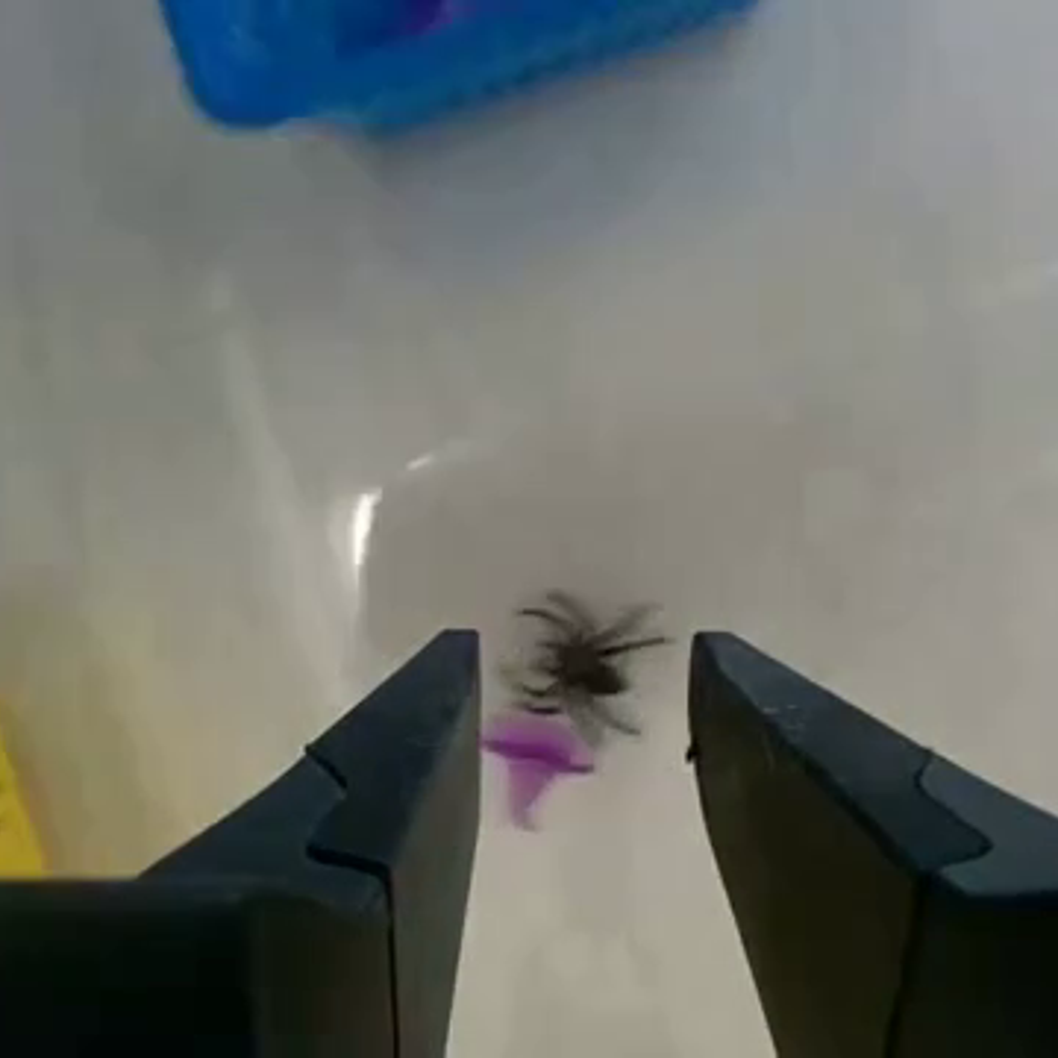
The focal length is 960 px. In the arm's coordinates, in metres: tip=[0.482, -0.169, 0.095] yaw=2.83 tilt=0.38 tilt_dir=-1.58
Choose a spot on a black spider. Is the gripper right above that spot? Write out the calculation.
Black spider: pixel (586, 653)
Where the gripper would land: (619, 614)
Offset right in the image: about -0.007 m
Offset up in the image: about -0.008 m
Image right, in the arm's axes = (cos(yaw), sin(yaw)) = (cos(2.83), sin(2.83)) = (-0.952, 0.307)
Image up, in the arm's axes = (-sin(yaw), cos(yaw)) = (-0.307, -0.952)
Move = offset right * image right + offset up * image up = -0.007 * (-0.952, 0.307) + (-0.008) * (-0.307, -0.952) = (0.009, 0.005) m
Target = tip + move = (0.482, -0.169) + (0.009, 0.005) = (0.491, -0.164) m
Length of the move = sqrt(0.009^2 + 0.005^2) = 0.010 m
Lined up (within 0.02 m)? 0.010 < 0.02, so yes
